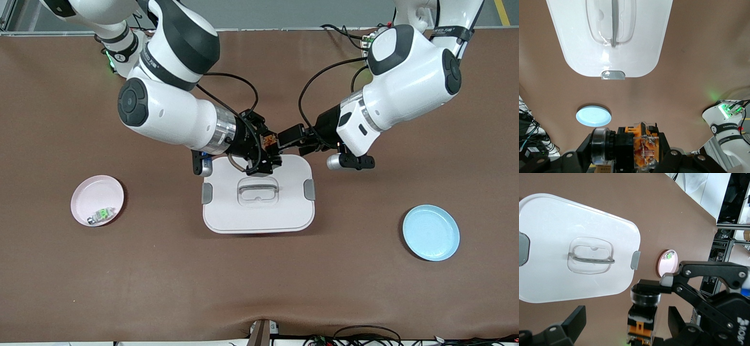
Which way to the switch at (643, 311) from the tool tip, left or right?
right
